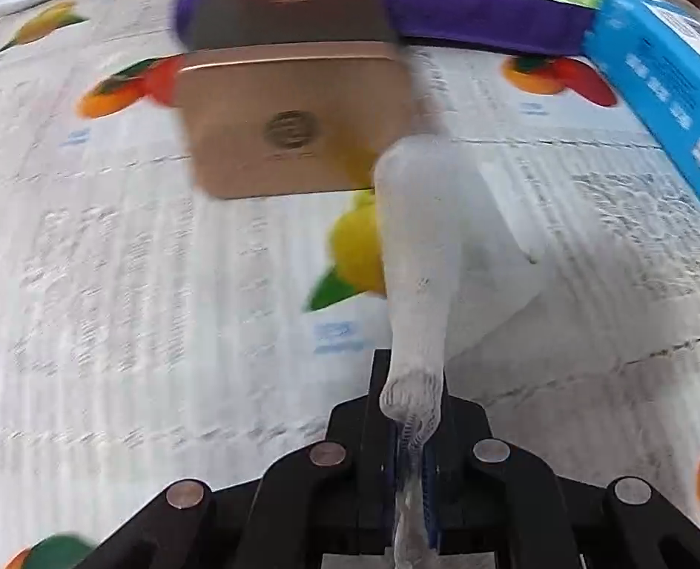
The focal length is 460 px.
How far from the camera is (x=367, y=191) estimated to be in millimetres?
183

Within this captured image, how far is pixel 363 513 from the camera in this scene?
2.74 inches

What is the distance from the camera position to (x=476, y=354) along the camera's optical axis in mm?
146

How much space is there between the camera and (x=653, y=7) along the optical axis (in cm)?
20.4

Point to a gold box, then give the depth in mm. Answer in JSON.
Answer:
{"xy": [292, 102], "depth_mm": 143}

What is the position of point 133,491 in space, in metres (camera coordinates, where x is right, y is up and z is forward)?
(-0.067, -0.063, 0.117)

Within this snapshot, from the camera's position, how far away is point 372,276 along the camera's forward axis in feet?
0.528

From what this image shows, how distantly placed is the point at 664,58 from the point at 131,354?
297mm

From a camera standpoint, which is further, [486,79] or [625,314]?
[486,79]

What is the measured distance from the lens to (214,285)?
0.155 m

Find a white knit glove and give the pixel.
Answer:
(422, 243)

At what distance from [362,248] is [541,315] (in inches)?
2.77

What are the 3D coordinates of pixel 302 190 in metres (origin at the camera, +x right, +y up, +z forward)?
(-0.019, 0.037, 0.179)

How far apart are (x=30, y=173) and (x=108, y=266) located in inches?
3.31

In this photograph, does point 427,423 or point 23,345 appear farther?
point 23,345

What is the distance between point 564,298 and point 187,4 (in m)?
0.242

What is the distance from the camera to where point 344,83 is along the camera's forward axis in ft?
0.457

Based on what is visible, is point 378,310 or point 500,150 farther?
point 500,150

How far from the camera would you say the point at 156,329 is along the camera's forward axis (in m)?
0.145
